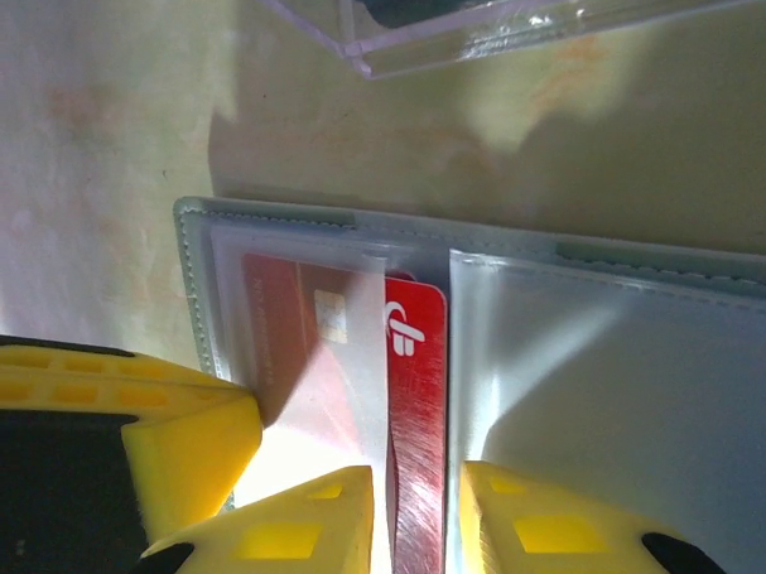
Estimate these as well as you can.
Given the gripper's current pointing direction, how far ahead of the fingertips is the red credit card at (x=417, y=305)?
In the pointing direction, the distance still to close between the jaws and the red credit card at (x=417, y=305) is 1.3 centimeters.
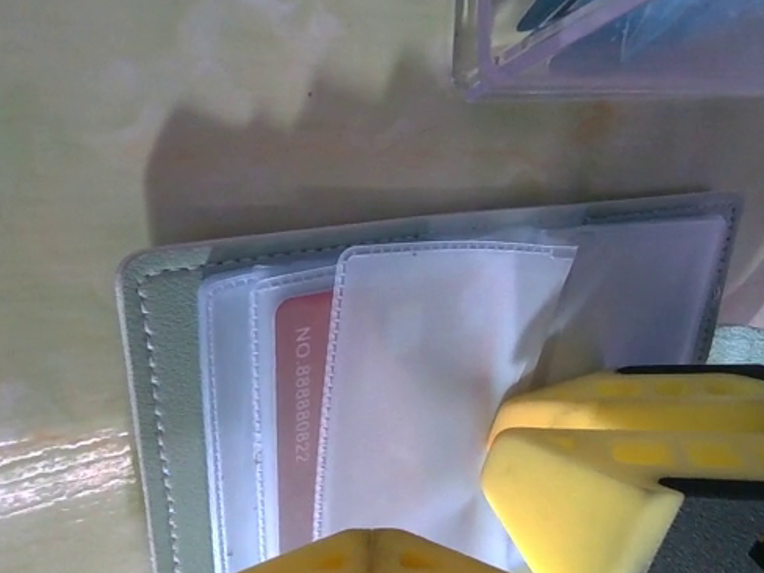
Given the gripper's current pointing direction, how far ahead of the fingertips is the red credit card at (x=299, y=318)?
In the pointing direction, the distance still to close between the jaws and the red credit card at (x=299, y=318) is 2.9 centimeters.
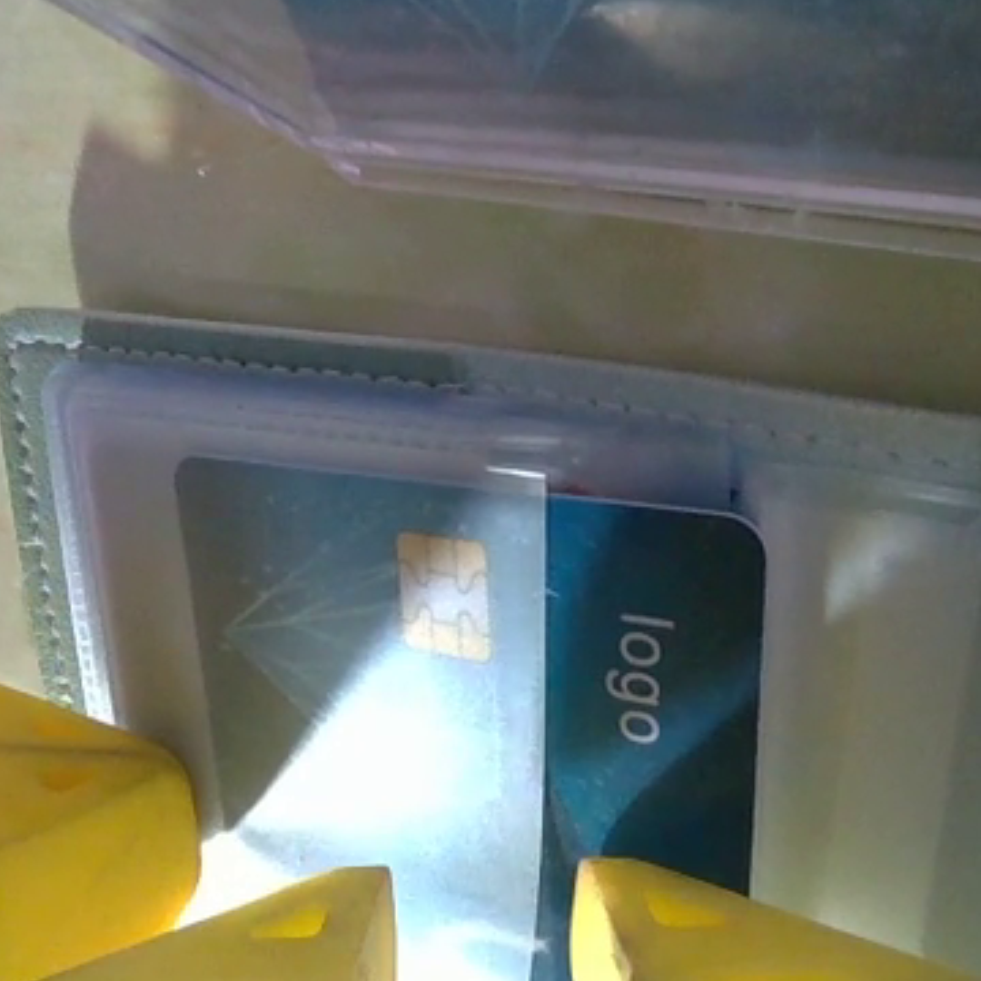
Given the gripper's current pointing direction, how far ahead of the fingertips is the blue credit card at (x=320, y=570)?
In the pointing direction, the distance still to close between the jaws and the blue credit card at (x=320, y=570) is 1.6 centimeters.
